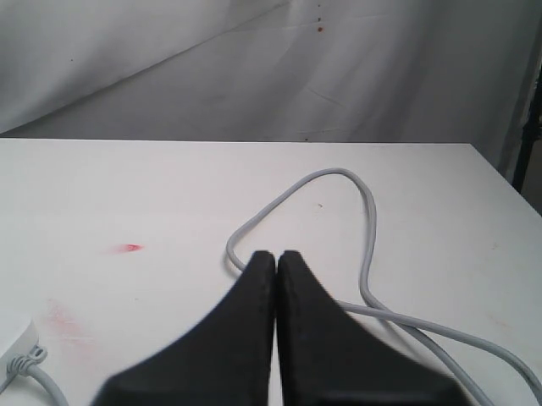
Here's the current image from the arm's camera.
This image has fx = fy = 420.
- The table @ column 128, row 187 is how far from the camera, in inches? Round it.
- The depth is 22 in.
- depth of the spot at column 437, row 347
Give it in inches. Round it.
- The camera is 13 in from the spot at column 437, row 347.
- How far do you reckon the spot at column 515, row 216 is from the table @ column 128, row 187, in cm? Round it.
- Just about 48 cm.
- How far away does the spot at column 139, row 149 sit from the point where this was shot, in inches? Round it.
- I'd say 25 in.
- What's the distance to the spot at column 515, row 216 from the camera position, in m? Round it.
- Close to 0.51 m.
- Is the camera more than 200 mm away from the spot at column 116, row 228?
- yep
